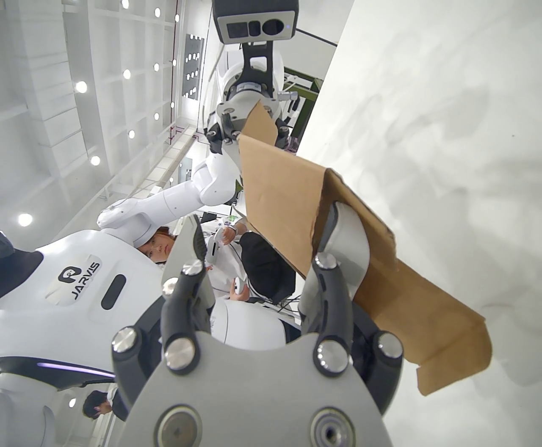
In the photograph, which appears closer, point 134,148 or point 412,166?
point 412,166

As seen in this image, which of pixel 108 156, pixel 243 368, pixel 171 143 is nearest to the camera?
pixel 243 368

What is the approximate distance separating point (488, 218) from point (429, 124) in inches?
5.13

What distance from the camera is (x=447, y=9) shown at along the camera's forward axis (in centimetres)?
21.5

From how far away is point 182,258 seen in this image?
0.308 feet

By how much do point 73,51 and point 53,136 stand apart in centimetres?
166.1

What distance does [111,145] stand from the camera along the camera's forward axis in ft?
15.096

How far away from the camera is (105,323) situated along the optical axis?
0.324 m

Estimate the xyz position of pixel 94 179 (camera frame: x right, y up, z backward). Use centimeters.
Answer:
(-394.3, 69.5, -437.7)

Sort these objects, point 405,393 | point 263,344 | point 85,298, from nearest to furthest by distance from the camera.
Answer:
point 405,393, point 85,298, point 263,344

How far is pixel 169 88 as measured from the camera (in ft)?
19.583

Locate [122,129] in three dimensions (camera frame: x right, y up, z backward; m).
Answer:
(-3.563, 1.955, -4.756)

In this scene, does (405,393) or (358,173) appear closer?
(405,393)

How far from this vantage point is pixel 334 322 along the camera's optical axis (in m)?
0.064

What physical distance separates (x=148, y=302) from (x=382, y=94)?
0.573 metres

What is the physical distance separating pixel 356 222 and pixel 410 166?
223 mm

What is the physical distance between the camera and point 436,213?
0.209m

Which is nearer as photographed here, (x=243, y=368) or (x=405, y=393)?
(x=243, y=368)

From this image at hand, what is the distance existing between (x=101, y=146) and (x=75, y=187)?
3.481ft

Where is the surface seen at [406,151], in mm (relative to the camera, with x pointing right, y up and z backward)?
(183, 78, -261)

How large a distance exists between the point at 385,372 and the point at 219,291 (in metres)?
1.015

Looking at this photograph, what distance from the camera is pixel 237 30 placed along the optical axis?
16.1 cm

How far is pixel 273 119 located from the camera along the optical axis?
213mm
